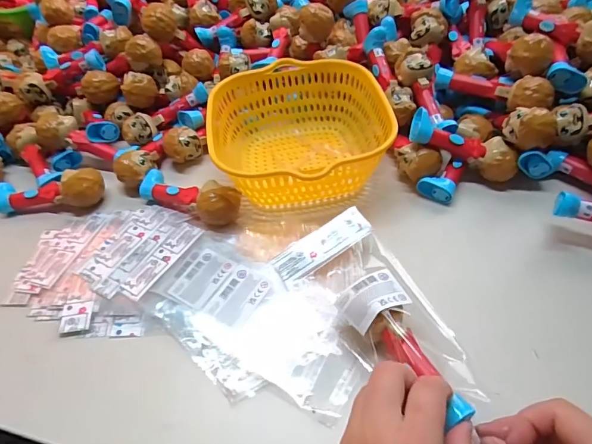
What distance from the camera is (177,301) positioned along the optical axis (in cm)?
38.7

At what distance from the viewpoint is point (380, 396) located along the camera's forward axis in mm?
252

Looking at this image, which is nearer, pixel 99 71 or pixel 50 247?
pixel 50 247

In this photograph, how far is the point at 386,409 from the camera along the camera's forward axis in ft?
0.80

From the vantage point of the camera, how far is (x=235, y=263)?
40.9cm

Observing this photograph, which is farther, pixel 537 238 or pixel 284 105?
pixel 284 105

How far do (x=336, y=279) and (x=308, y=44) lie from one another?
33.5cm

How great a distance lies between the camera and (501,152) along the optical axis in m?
0.44

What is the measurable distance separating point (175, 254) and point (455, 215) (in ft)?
0.97

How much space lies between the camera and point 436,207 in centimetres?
45.1

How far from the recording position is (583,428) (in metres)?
0.24

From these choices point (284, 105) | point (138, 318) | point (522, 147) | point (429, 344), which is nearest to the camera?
point (429, 344)

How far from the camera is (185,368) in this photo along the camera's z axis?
352 mm

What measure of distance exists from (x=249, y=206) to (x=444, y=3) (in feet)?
1.12

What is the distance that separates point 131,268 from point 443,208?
33.2cm

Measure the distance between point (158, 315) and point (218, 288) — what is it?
2.30 inches

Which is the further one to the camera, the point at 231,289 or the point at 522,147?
the point at 522,147

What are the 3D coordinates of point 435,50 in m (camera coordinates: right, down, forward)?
(0.174, -0.215, 0.519)

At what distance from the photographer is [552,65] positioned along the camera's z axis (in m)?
0.45

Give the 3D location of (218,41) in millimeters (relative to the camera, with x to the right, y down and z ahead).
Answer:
(-113, -264, 605)

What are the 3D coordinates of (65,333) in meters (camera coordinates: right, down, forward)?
(-0.212, 0.102, 0.380)

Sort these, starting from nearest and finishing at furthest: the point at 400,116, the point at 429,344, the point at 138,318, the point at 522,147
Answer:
1. the point at 429,344
2. the point at 138,318
3. the point at 522,147
4. the point at 400,116

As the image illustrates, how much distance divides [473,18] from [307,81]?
0.741 feet
